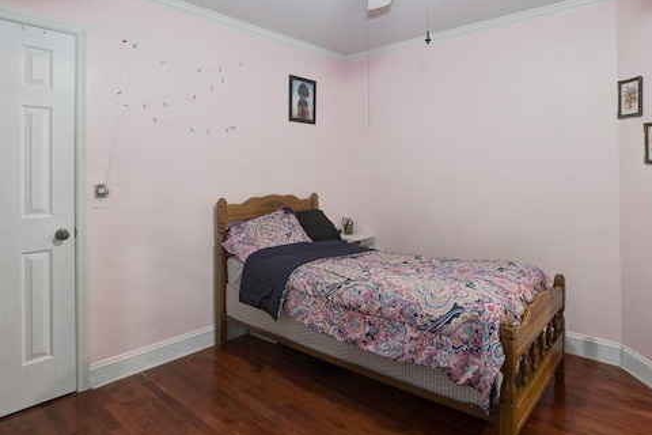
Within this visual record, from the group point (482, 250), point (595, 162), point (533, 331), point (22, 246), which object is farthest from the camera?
point (482, 250)

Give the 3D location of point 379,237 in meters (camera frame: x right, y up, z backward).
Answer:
(0.56, -0.20, -4.25)

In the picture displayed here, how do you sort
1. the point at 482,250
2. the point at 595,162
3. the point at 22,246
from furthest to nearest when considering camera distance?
the point at 482,250
the point at 595,162
the point at 22,246

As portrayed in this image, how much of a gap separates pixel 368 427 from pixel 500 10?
308 centimetres

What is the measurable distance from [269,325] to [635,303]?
2517 millimetres

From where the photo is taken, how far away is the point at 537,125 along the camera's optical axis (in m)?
3.14

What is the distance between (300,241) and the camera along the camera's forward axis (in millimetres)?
3502

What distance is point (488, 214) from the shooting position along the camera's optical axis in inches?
136

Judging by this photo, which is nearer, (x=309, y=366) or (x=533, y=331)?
(x=533, y=331)

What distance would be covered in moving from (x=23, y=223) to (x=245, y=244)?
138cm

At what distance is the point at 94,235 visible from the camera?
2.71 metres

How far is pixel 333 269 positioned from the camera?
268cm

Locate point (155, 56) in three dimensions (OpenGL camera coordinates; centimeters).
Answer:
(-124, 117, -291)

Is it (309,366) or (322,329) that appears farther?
(309,366)

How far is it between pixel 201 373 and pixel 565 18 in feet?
12.2

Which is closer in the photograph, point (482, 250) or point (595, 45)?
point (595, 45)

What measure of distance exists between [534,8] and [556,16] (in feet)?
0.57

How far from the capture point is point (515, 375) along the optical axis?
188cm

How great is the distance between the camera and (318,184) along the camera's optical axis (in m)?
4.20

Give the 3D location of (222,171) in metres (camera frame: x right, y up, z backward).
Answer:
(-0.86, 0.38, -3.38)

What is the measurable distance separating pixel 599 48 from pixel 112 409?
4.01 meters

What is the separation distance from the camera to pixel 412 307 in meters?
2.13

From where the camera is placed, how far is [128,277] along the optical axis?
2895 mm
